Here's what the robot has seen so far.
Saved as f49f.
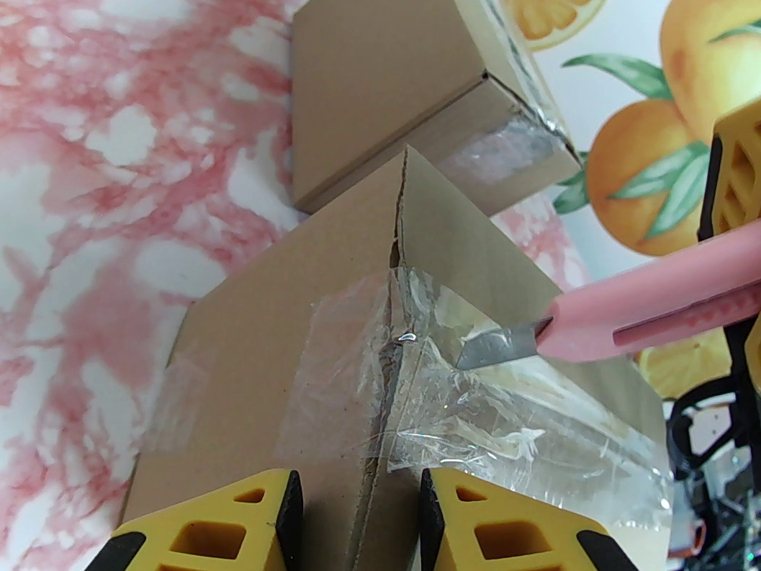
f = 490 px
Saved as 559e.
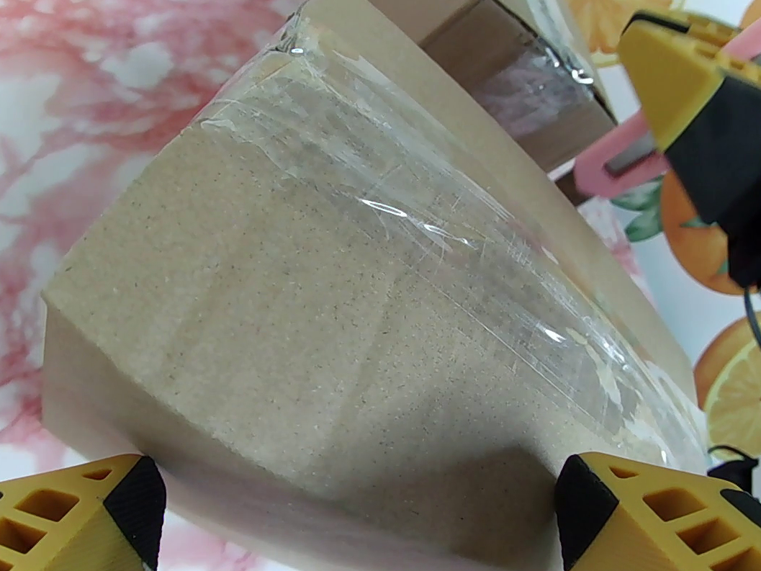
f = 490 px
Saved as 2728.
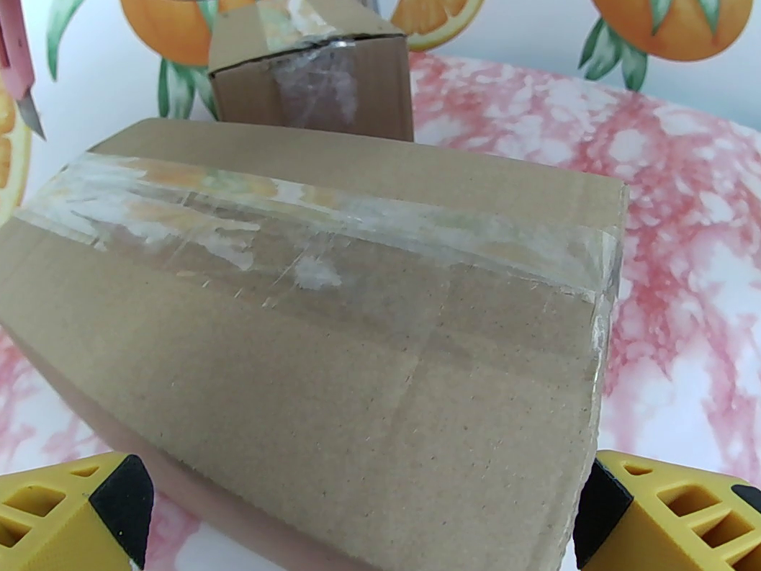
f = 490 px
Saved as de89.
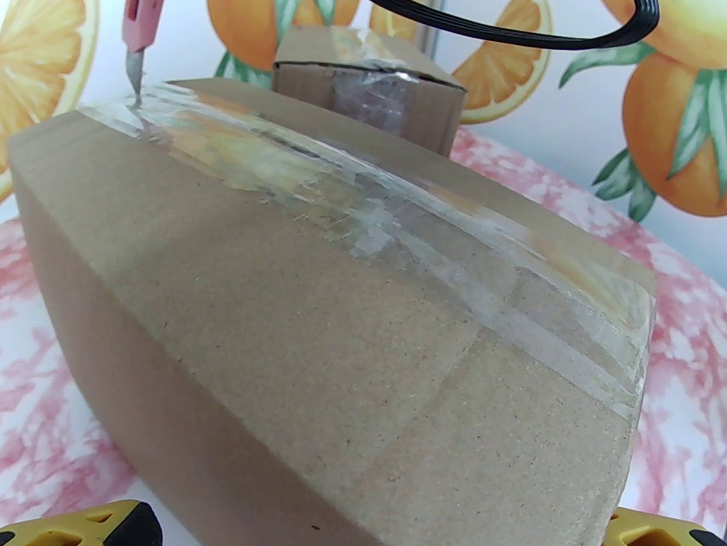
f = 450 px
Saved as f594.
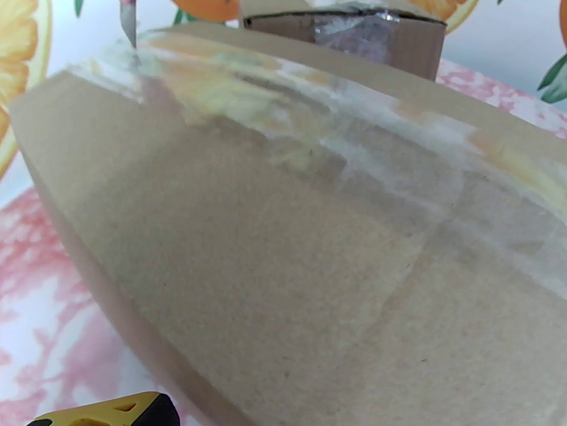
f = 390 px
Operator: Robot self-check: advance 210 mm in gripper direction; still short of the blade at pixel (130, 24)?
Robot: Nope
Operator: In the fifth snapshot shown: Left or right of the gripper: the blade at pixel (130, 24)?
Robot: My answer: left.
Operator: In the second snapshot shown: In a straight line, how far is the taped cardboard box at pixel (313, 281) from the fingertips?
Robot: I estimate 40 mm.
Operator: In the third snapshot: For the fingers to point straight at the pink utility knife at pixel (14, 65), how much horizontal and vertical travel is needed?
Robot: That's 128 mm to the left and 82 mm up.
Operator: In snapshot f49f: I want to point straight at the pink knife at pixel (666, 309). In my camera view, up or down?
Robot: It has to go up to point at the pink knife at pixel (666, 309).
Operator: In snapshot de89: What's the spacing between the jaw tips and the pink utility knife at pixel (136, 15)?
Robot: It measures 183 mm.
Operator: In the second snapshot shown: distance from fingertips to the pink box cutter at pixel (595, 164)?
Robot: My estimate: 151 mm.
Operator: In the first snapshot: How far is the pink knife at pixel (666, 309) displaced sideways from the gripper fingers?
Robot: Close to 63 mm to the right.
